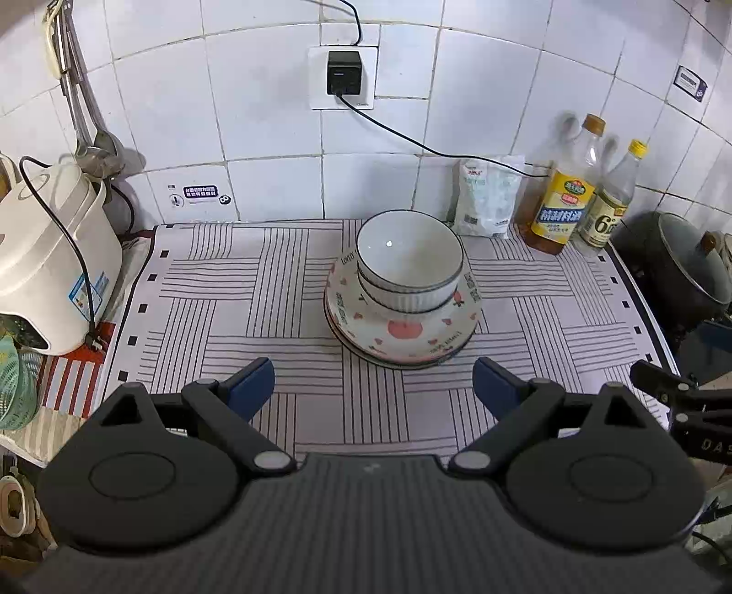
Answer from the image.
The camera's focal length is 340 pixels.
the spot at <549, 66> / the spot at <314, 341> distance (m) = 0.536
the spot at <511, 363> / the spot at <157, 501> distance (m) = 0.474
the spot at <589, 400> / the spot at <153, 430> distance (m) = 0.116
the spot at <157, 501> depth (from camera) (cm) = 4.4
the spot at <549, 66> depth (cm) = 37.1
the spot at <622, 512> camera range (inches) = 1.5
